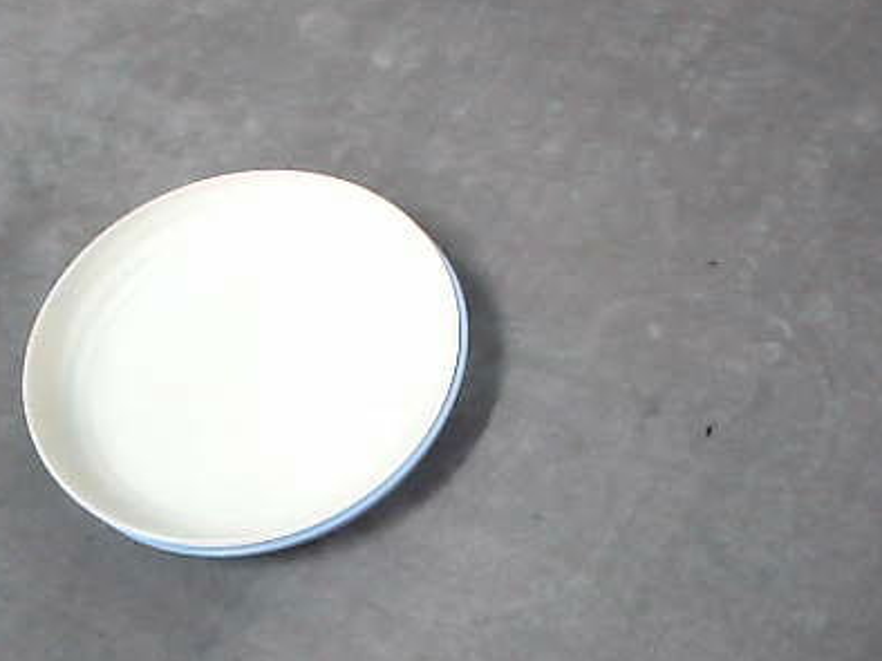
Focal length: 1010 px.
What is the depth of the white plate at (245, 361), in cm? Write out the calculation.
Physical size: about 19.7 cm
Edge pixels: (94, 512), (397, 209)
Size in the image = sqrt((397 - 94)^2 + (512 - 209)^2) = 429 px
Distance = focal length * physical size / size in the image = 1010 * 19.7 / 429 = 46.4 cm
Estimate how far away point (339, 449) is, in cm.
44.3
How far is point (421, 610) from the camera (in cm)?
40.6
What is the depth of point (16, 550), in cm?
47.2
